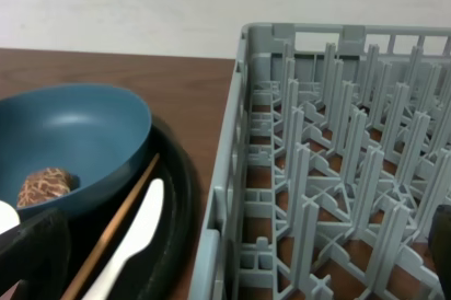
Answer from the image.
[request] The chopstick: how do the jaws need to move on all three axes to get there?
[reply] Left 124mm / down 148mm / forward 104mm
